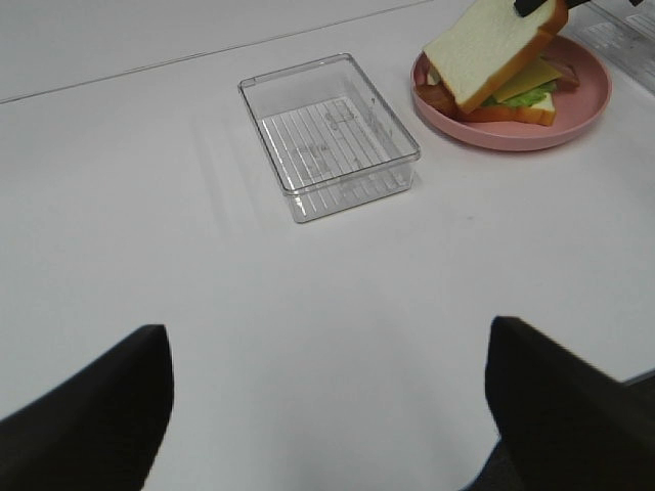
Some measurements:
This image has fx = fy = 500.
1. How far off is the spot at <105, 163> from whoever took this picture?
21.7 inches.
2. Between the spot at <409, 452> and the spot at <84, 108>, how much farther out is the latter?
11.3 inches.
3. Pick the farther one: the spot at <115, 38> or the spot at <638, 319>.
The spot at <115, 38>.
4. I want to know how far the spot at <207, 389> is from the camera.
14.7 inches.
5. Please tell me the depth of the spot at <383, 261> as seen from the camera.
17.3 inches.
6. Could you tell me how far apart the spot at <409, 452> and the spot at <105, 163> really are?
16.7 inches.
